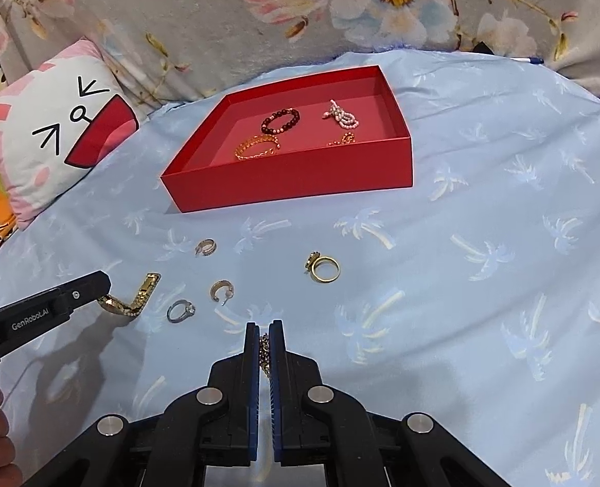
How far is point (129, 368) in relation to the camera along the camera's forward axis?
19.6 centimetres

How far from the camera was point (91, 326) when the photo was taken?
234mm

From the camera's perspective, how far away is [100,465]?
0.045 meters

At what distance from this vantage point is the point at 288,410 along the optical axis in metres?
0.075

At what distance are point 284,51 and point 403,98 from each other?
276 millimetres

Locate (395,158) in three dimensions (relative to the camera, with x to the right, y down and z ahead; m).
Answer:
(0.081, -0.071, 0.253)

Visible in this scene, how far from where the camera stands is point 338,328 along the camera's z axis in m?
0.190

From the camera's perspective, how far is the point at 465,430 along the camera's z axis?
125 millimetres

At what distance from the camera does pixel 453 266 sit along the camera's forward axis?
202 millimetres

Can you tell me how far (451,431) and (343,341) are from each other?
8.4 cm

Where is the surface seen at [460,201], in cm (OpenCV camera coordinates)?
(13.7, -3.6, 24.5)

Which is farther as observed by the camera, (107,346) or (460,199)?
(460,199)

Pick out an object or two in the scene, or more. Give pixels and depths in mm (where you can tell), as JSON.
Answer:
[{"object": "thin gold chain necklace", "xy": [264, 353]}, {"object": "watch", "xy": [141, 295], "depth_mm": 246}, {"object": "red tray", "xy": [289, 179], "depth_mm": 283}]

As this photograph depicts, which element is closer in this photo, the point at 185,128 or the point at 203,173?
the point at 203,173

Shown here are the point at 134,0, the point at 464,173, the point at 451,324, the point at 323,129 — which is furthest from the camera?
the point at 134,0

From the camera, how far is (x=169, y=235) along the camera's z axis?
11.98 inches

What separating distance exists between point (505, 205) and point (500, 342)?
0.422ft

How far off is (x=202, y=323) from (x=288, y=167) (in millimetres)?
149
